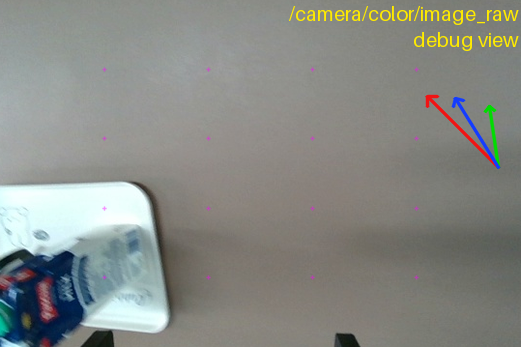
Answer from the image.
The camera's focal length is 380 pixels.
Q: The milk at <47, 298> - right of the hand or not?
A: no
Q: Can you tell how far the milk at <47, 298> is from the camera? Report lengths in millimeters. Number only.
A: 370
